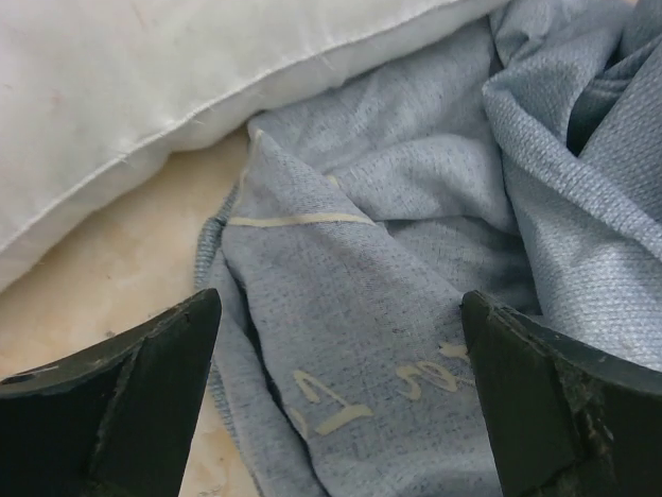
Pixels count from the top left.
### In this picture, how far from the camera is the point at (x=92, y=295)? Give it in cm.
Roughly 23.6 centimetres.

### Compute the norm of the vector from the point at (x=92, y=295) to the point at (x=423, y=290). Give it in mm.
Roughly 190 millimetres.

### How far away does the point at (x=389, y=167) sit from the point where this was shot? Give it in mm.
Roughly 196 millimetres.

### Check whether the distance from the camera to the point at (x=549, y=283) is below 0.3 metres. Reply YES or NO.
YES.

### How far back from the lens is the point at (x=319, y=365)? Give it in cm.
Roughly 16.2 centimetres.

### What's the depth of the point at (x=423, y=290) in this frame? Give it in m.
Roughly 0.149 metres.

